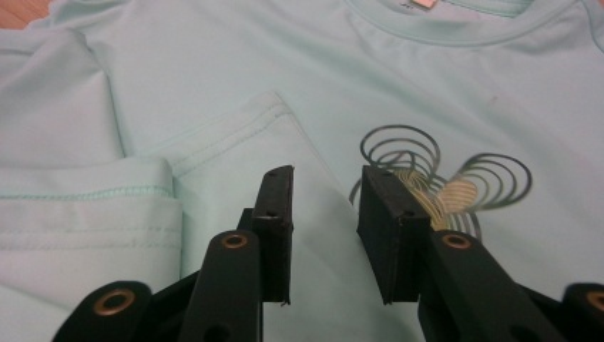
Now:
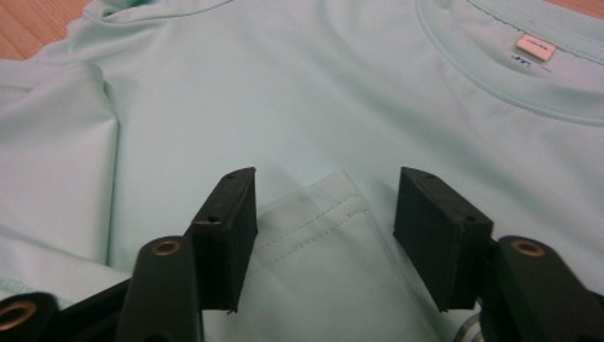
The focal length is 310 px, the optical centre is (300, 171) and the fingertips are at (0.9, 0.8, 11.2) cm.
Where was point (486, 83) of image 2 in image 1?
[382, 24]
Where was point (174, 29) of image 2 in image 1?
[138, 4]
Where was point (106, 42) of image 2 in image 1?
[82, 16]
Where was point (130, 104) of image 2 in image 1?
[111, 59]
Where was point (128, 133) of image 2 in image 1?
[115, 82]
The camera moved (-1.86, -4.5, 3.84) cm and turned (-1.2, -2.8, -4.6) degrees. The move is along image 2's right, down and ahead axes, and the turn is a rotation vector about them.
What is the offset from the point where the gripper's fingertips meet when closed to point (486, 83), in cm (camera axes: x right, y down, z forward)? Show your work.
Match in image 1: (382, 24)
Lens distortion: small
Without the rotation = (382, 24) rotated by (1.2, 2.8, 4.6) degrees = (412, 22)
Parallax in x = 412 − 486 = -74 px
Pixels from centre = 412 − 300 = 112 px
Depth = (focal length × move right − pixels from centre × move ahead) ÷ parallax = (310 × (-1.86) − 112 × 3.84) ÷ (-74) = (-576.6 − 430.08) ÷ (-74) = -1006.68 ÷ (-74) = 13.6 cm
Right of the camera = (x − centre x) × depth ÷ focal length = (486 − 300) × 13.6 ÷ 310 = 8.2 cm
Down from the camera = (y − centre y) × depth ÷ focal length = (83 − 171) × 13.6 ÷ 310 = -3.9 cm
From the fingertips = (right, down, depth) − fingertips = (8.2, -3.9, 13.6) − (0.9, 0.8, 11.2) = (7.3, -4.7, 2.4) cm
Between the fingers? no
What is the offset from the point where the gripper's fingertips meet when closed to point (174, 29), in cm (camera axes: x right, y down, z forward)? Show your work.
Match in image 1: (138, 4)
Lens distortion: small
Without the rotation = (138, 4) rotated by (1.2, 2.8, 4.6) degrees = (169, -12)
Parallax in y = -12 − 29 = -41 px
Pixels from centre = -12 − 171 = -183 px
Depth = (focal length × move down − pixels from centre × move ahead) ÷ parallax = (310 × (-4.5) − (-183) × 3.84) ÷ (-41) = (-1395 − (-702.72)) ÷ (-41) = -692.28 ÷ (-41) = 16.9 cm
Right of the camera = (x − centre x) × depth ÷ focal length = (174 − 300) × 16.9 ÷ 310 = -6.9 cm
Down from the camera = (y − centre y) × depth ÷ focal length = (29 − 171) × 16.9 ÷ 310 = -7.7 cm
From the fingertips = (right, down, depth) − fingertips = (-6.9, -7.7, 16.9) − (0.9, 0.8, 11.2) = (-7.8, -8.5, 5.7) cm
Between the fingers? no
